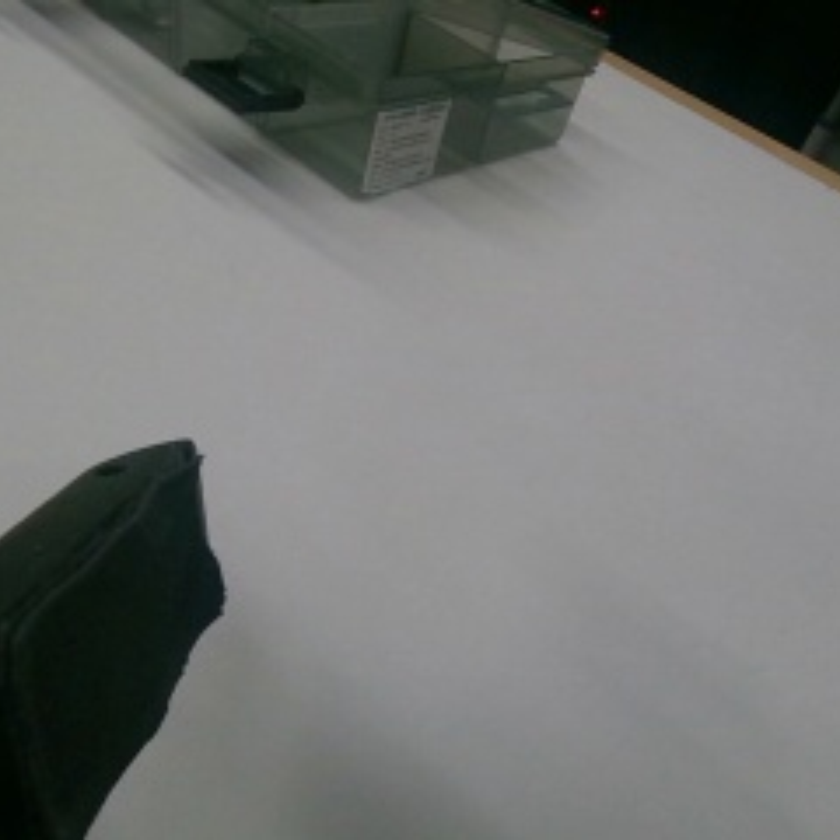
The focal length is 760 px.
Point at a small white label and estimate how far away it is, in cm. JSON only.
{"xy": [400, 148], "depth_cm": 25.0}
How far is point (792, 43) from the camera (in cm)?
161.0
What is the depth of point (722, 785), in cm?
14.4
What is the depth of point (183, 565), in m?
0.084
